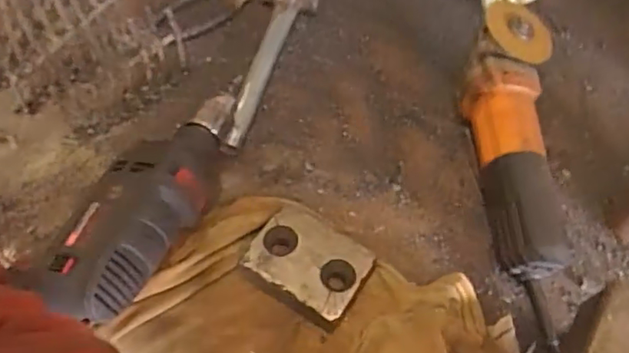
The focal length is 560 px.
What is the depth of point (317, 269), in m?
0.485
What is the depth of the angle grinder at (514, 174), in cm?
54.5
